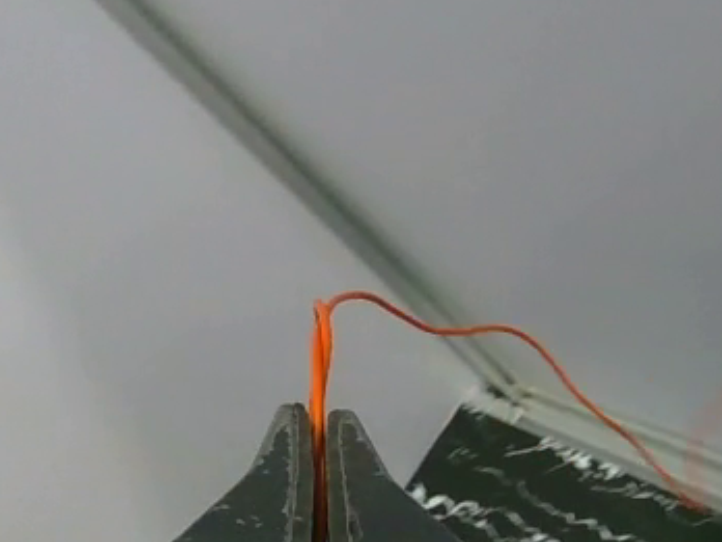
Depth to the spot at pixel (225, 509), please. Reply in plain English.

It's 94 mm away.

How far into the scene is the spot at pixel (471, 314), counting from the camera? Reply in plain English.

Around 850 mm.

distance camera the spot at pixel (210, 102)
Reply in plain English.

Somewhere near 698 mm.

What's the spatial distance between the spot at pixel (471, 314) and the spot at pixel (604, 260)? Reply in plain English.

They're about 283 mm apart.

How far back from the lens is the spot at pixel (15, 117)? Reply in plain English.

Depth: 620 mm.

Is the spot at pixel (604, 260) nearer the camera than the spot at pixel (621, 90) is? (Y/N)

N

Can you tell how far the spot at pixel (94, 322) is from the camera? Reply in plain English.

That's 679 mm.

